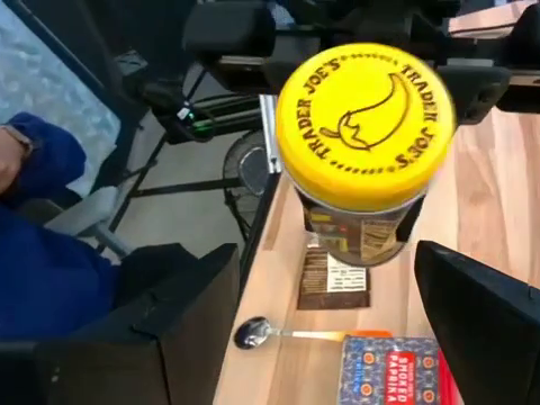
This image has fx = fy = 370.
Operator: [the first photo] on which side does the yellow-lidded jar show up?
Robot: right
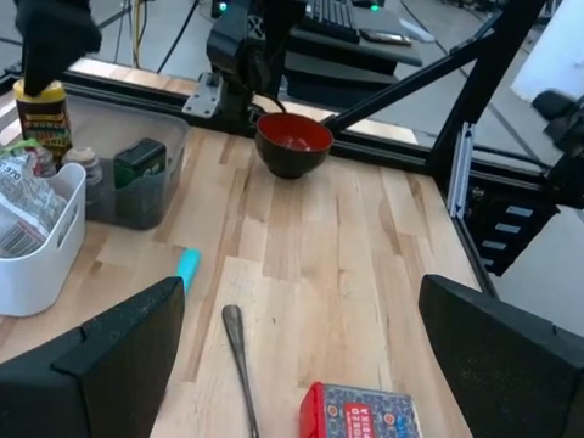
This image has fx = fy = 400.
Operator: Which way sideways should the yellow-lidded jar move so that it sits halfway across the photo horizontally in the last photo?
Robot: right
